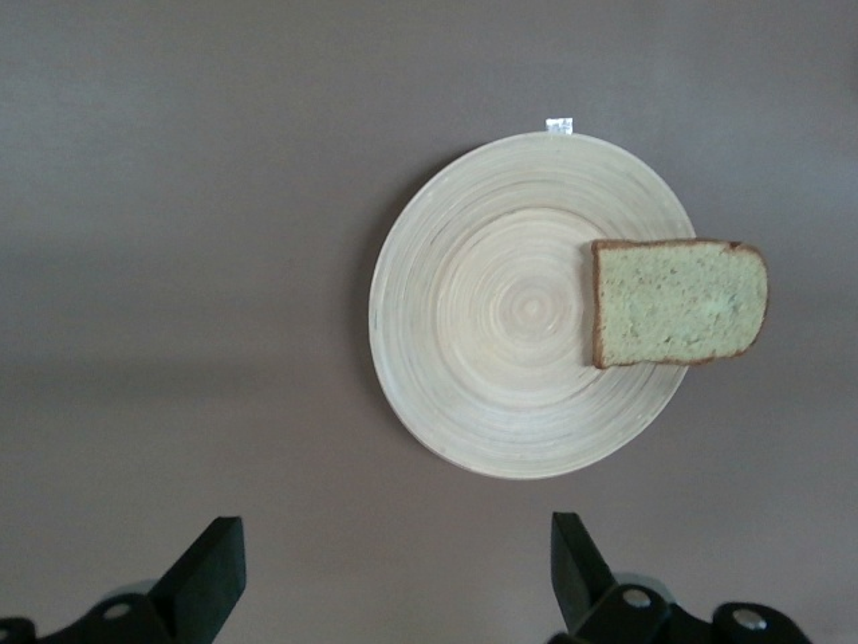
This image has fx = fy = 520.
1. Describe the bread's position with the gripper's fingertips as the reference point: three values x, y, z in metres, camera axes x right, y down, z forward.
(0.223, -0.085, 0.285)
